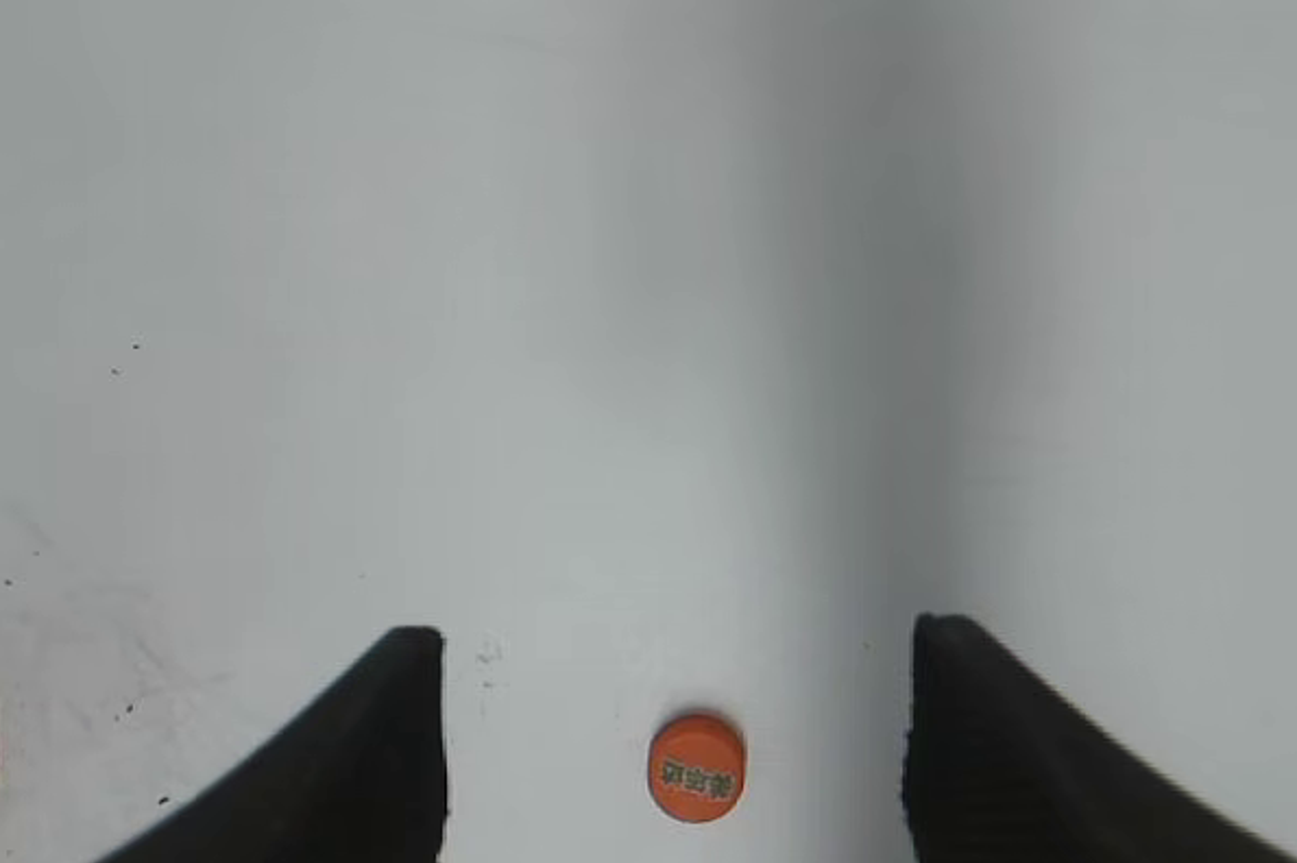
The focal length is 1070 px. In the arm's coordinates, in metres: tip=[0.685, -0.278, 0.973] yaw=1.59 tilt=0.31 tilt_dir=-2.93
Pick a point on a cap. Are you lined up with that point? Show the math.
Cap: pixel (698, 770)
Where the gripper would land: (705, 489)
Error right in the picture ~ -0.002 m
Error up in the picture ~ -0.080 m
Picture right, in the arm's axes = (cos(yaw), sin(yaw)) = (cos(1.59), sin(1.59)) = (-0.019, 1.000)
Picture up, in the arm's axes = (-sin(yaw), cos(yaw)) = (-1.000, -0.019)
Move = error right * picture right + error up * picture up = -0.002 * (-0.019, 1.000) + (-0.080) * (-1.000, -0.019) = (0.080, 0.000) m
Goal = tip + move = (0.685, -0.278) + (0.080, 0.000) = (0.765, -0.278) m
Length of the move = sqrt(0.080**2 + 0.000**2) = 0.080 m
Lined up (within 0.02 m)? 0.080 >= 0.02, so no
